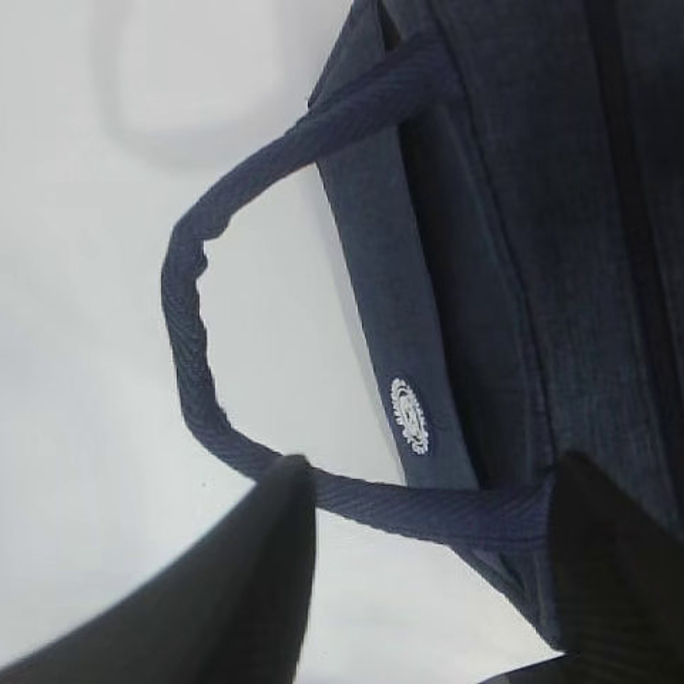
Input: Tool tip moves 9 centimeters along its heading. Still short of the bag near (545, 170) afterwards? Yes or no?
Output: No.
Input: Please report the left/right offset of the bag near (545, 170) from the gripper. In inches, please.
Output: Probably 1.0 inches to the right.
